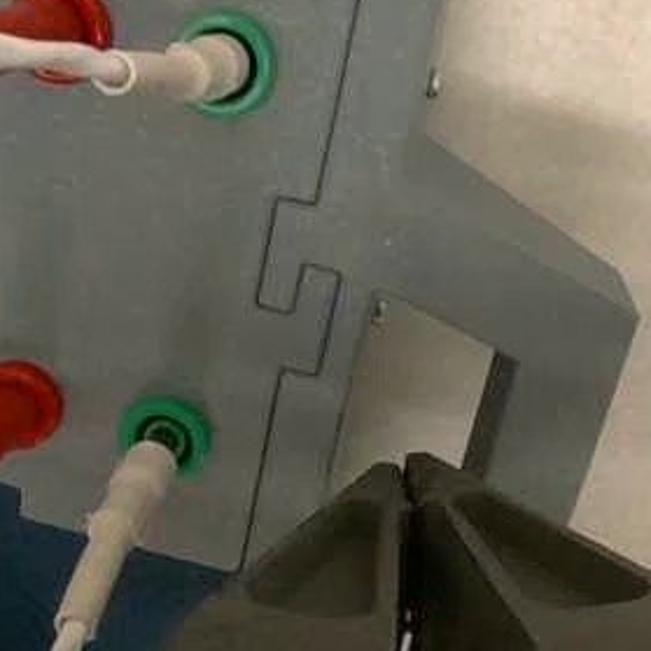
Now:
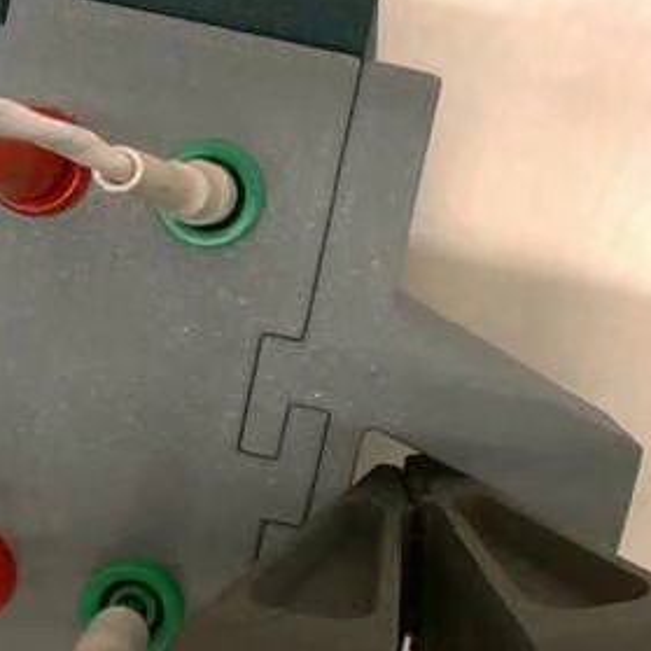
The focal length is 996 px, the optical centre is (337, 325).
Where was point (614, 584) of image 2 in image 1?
on the gripper
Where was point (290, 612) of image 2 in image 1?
on the gripper
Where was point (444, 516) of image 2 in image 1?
on the gripper
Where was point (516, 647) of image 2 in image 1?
on the gripper
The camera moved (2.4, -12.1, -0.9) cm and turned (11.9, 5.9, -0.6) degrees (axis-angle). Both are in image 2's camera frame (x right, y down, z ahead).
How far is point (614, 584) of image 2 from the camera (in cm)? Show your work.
Match in image 1: it moves with the camera, so can't triangulate
Depth ~ 9.4 cm
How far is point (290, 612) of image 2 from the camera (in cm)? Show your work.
Match in image 1: it moves with the camera, so can't triangulate
Depth ~ 8.7 cm
